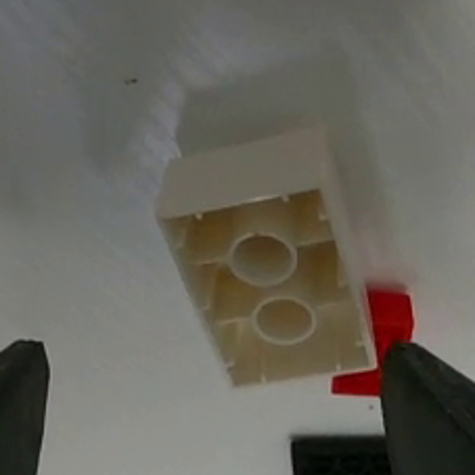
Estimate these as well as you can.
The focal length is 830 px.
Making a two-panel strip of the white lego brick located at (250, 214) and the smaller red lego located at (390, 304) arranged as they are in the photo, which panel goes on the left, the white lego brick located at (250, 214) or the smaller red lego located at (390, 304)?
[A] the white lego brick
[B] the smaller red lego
A
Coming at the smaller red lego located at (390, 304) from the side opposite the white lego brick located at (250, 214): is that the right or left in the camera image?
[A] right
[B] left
A
